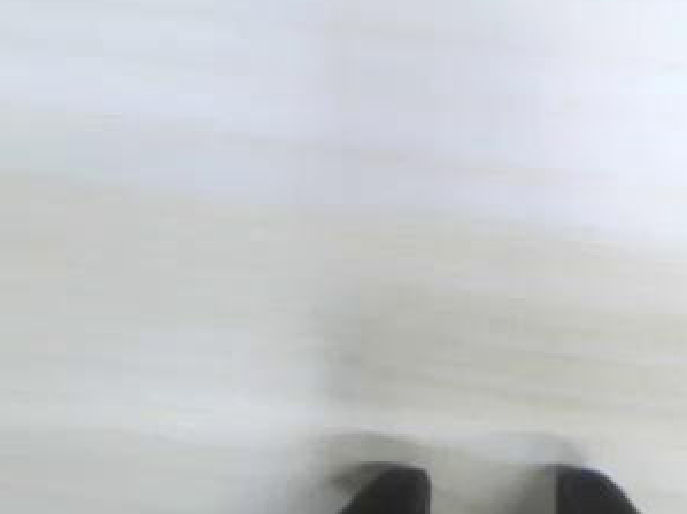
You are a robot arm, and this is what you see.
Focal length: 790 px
Not the pixel distance, the real one: how far is point column 474, row 329 from point column 628, row 136? (Unit: m)
Answer: About 0.037m, straight-line.
What's the camera depth reading for point column 368, row 200? (Unit: m)
Answer: 0.120m, roughly.
the depth at point column 628, row 136? (Unit: m)
Answer: Maybe 0.117m.
